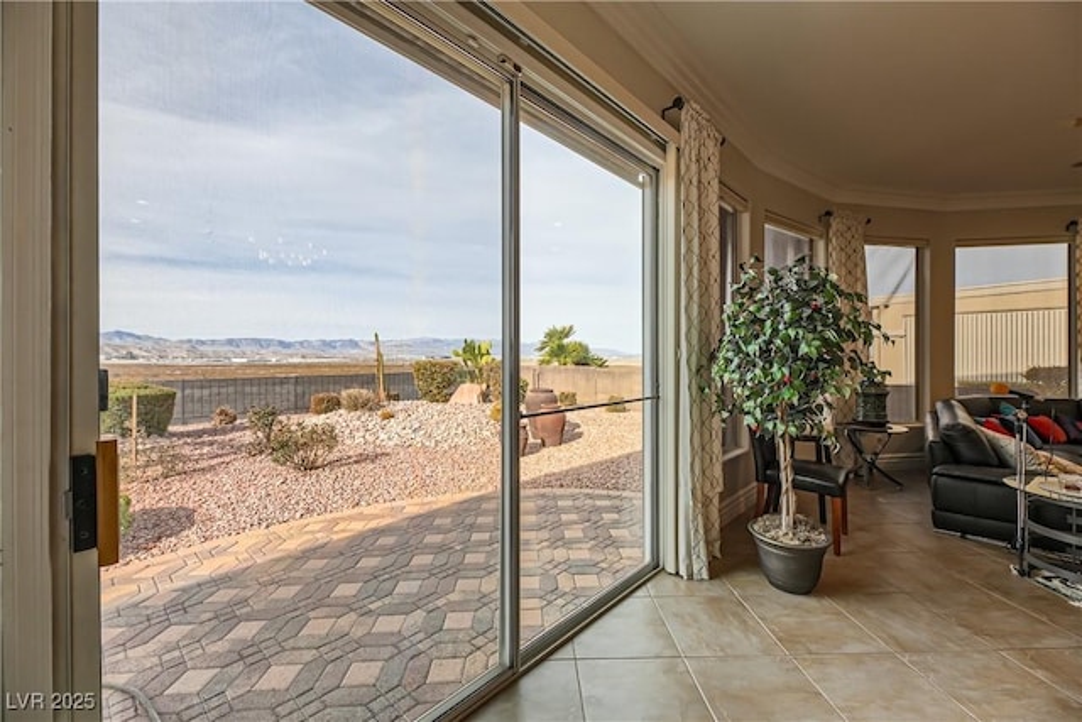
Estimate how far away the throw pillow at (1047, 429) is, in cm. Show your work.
Opposite edges: (1032, 415), (1061, 444)
Actual span: about 36.1 cm
Span in pixels = sqrt((1061 - 1032)^2 + (444 - 415)^2) = 41 px
Focal length: about 500 px
Distance = focal length * actual span / span in pixels = 500 * 36.1 / 41 = 440.2 cm
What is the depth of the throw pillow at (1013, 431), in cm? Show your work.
Opposite edges: (997, 419), (1045, 443)
Actual span: about 47.2 cm
Span in pixels = sqrt((1045 - 997)^2 + (443 - 419)^2) = 54 px
Distance = focal length * actual span / span in pixels = 500 * 47.2 / 54 = 437.0 cm
